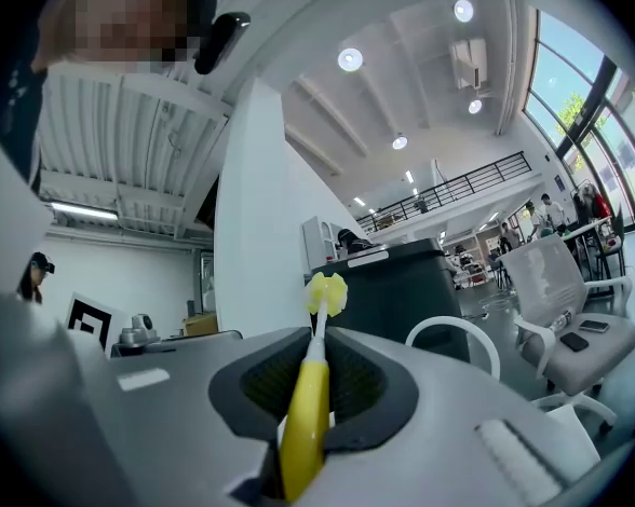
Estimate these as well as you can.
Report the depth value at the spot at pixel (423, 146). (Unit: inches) 165.2 inches
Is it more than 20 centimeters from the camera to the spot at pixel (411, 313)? Yes
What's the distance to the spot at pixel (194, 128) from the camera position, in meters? 1.143 meters
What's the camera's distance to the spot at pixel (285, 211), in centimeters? 62.2 centimeters
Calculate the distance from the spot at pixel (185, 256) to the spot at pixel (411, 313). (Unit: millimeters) 3919 millimeters
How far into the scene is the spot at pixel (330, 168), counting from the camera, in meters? 5.544 meters
